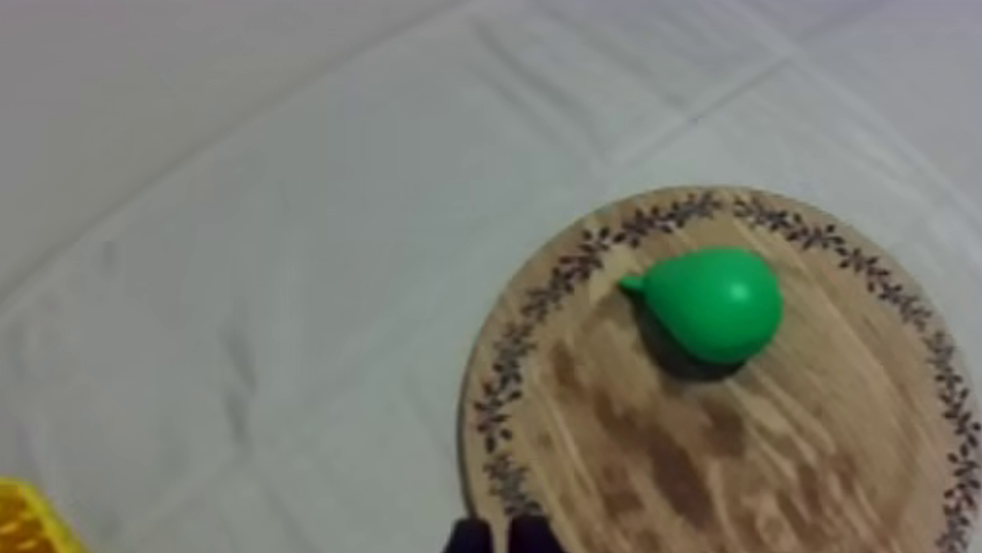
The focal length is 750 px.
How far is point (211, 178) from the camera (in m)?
0.52
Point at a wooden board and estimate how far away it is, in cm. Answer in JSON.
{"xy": [754, 495], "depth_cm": 39.2}
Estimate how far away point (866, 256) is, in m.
0.43
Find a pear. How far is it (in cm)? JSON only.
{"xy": [708, 291], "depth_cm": 40.4}
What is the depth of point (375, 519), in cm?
40.9
